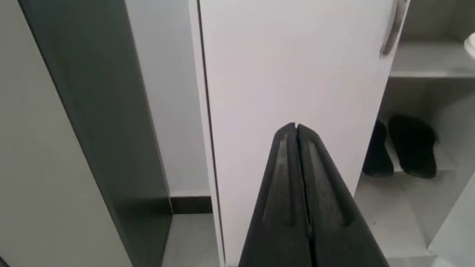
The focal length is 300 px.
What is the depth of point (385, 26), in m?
0.412
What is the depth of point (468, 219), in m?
0.637
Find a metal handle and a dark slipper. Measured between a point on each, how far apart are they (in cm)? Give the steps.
Metal handle: pixel (389, 40), depth ≈ 41.6 cm
Dark slipper: pixel (412, 132), depth ≈ 71.1 cm
Gap across the image ≈ 20.2 cm
Depth gap = 71.1 - 41.6 = 29.5 cm
Distance = √(gap across the image² + depth gap²) = √(20.2² + 29.5²) = 35.8 cm
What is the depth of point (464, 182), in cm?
62.3
